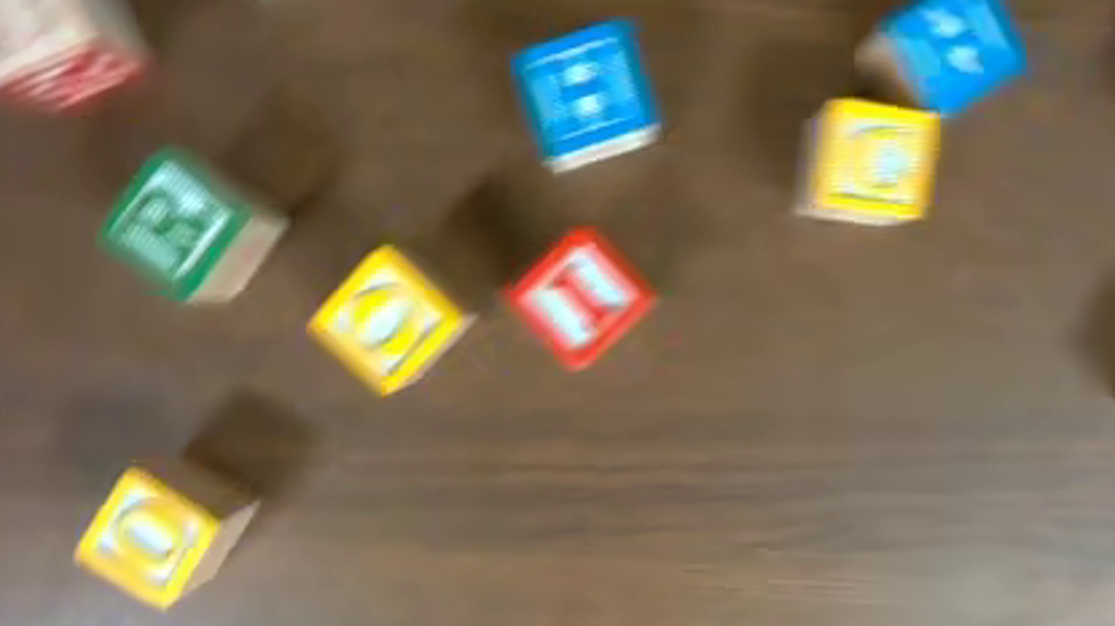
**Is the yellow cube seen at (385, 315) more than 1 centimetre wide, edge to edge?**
Yes

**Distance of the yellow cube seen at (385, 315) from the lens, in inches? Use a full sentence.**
Relative to the camera, the yellow cube seen at (385, 315) sits at a depth of 9.5 inches.

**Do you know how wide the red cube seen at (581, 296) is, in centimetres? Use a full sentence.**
The real-world width of the red cube seen at (581, 296) is close to 3.2 centimetres.

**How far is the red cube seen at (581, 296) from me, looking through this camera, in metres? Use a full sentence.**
In camera coordinates, the red cube seen at (581, 296) has a depth of 0.245 metres.

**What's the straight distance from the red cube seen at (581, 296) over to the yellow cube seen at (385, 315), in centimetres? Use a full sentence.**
The distance separating the red cube seen at (581, 296) and the yellow cube seen at (385, 315) is roughly 5.4 centimetres.

